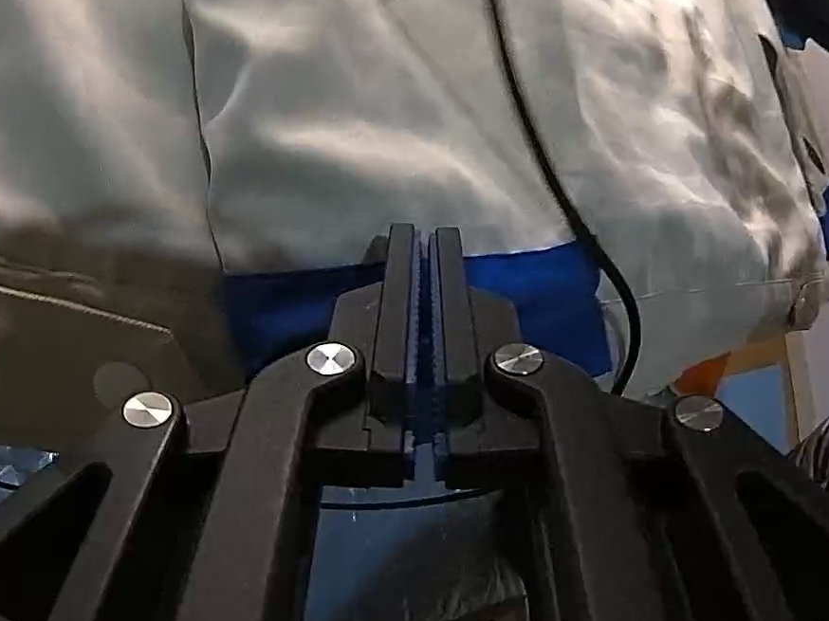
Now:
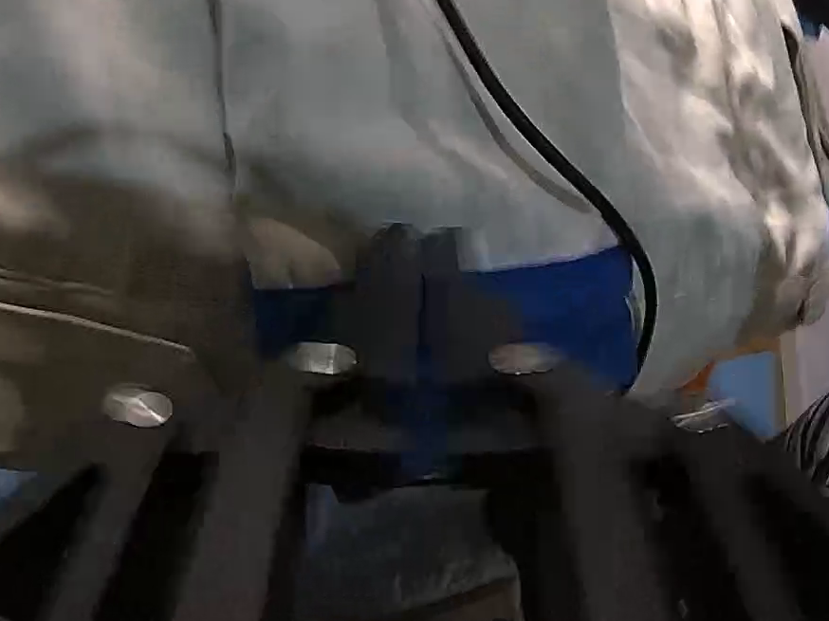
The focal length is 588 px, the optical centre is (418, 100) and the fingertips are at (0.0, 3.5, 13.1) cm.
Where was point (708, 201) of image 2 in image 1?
[677, 204]
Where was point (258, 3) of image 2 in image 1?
[226, 29]
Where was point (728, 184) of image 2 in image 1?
[701, 189]
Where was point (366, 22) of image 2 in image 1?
[332, 41]
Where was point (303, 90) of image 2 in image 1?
[266, 104]
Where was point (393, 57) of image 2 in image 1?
[358, 72]
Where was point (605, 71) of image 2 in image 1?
[564, 84]
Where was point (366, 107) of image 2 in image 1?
[333, 117]
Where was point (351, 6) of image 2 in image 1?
[317, 27]
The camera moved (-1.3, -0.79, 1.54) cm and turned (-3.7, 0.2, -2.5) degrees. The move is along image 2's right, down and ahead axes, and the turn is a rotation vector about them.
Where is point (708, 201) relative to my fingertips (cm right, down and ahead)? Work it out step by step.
In image 1: (677, 204)
Lens distortion: too large to triangulate
Depth ≈ 23.1 cm
Right of the camera ≈ 12.6 cm
Down from the camera ≈ 4.4 cm
From the fingertips = (right, down, depth) - fingertips = (12.6, 4.4, 23.1) - (0.0, 3.5, 13.1) = (12.6, 0.9, 10.0) cm
Between the fingers? no
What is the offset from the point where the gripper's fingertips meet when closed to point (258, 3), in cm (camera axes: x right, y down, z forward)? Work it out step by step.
In image 1: (226, 29)
Lens distortion: too large to triangulate
Depth ≈ 13.5 cm
Right of the camera = (x - centre x) × depth / focal length = (258 - 418) × 13.5 / 588 = -3.7 cm
Down from the camera = (y - centre y) × depth / focal length = (3 - 100) × 13.5 / 588 = -2.2 cm
From the fingertips = (right, down, depth) - fingertips = (-3.7, -2.2, 13.5) - (0.0, 3.5, 13.1) = (-3.7, -5.7, 0.4) cm
Between the fingers? no
